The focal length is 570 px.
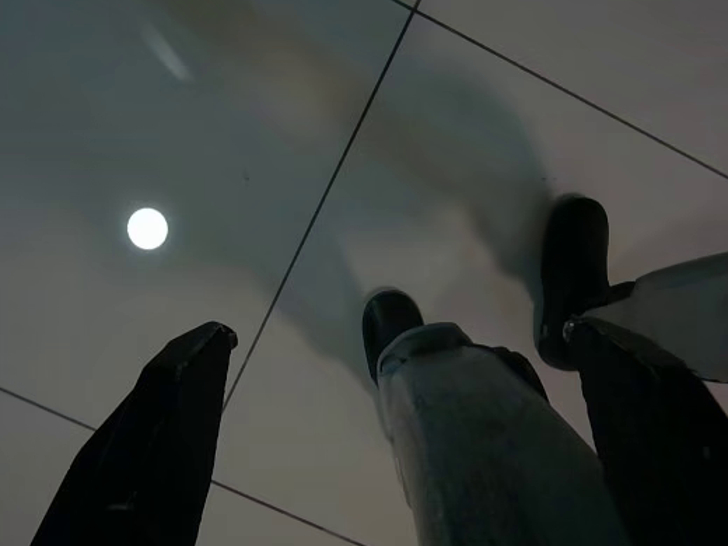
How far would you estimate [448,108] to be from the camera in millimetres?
632

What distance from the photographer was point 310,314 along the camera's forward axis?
2.123ft

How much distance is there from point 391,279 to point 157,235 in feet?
0.878

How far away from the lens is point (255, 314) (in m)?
0.641

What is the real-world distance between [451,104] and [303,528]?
1.736 feet

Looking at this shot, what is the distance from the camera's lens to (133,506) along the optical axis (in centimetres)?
6.8

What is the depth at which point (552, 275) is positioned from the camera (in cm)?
64.6

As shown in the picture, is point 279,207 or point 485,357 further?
point 279,207

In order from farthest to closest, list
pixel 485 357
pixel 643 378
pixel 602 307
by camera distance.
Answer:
1. pixel 602 307
2. pixel 485 357
3. pixel 643 378

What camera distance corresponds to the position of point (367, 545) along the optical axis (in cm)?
69.5

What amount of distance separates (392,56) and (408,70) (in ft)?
0.075

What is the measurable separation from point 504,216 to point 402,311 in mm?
162

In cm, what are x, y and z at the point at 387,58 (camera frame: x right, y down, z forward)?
(2.6, -23.7, 62.0)

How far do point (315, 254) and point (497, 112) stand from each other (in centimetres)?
26.0

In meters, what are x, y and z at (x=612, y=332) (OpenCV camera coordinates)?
(0.045, 0.011, 0.103)

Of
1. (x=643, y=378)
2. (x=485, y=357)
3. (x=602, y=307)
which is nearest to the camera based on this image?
(x=643, y=378)

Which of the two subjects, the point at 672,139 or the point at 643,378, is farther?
the point at 672,139

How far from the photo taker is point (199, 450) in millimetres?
92

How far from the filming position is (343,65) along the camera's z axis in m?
0.615

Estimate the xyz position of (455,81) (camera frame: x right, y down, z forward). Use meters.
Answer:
(0.103, -0.213, 0.630)

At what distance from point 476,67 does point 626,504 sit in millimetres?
606

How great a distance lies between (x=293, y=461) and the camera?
66.9 centimetres
